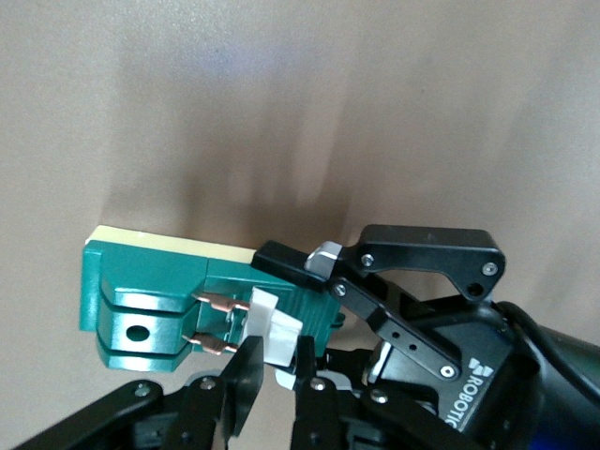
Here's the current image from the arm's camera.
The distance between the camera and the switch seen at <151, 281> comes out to 0.142 meters.
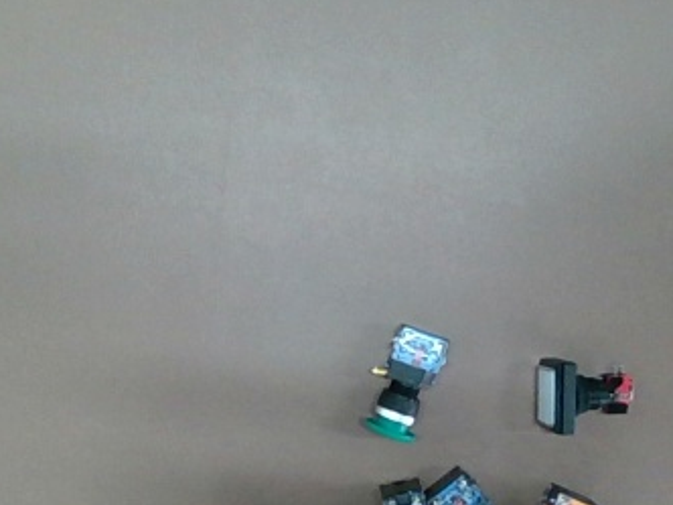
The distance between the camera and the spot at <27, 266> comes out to 0.563 meters.
